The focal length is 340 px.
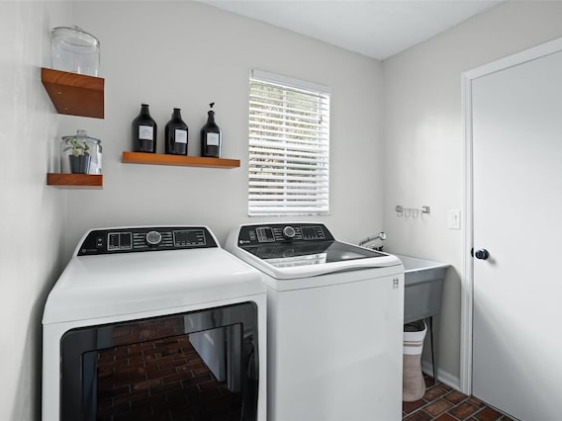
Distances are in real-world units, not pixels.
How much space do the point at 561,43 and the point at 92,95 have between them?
7.20ft

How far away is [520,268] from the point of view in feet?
6.31

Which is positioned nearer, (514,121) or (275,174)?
(514,121)

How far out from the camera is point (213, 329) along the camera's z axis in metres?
1.29

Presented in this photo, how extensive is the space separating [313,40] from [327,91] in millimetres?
379

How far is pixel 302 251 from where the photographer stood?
77.0 inches

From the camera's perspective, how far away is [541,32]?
181cm

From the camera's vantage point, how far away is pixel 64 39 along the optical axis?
4.05 feet

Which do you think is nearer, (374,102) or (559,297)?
(559,297)

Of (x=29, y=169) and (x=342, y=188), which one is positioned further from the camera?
(x=342, y=188)

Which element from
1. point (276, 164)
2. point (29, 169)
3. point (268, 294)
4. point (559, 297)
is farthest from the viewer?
point (276, 164)

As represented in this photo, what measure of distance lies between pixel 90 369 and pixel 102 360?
4 centimetres

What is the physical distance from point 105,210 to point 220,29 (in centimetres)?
131

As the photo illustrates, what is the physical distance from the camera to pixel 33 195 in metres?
1.04

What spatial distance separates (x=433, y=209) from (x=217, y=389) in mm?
1867

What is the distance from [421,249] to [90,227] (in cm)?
217

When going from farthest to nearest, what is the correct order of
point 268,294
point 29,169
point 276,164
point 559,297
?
point 276,164
point 559,297
point 268,294
point 29,169

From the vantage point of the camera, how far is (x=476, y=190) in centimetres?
215

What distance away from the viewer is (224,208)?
7.24 ft

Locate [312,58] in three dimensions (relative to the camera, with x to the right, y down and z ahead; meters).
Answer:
(0.23, -1.12, 2.52)

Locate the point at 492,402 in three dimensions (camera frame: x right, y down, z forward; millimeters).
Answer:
(1304, 1187, 2065)

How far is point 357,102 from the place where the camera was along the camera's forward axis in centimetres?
273

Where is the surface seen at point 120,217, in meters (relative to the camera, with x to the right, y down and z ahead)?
(-0.88, 0.04, 1.93)
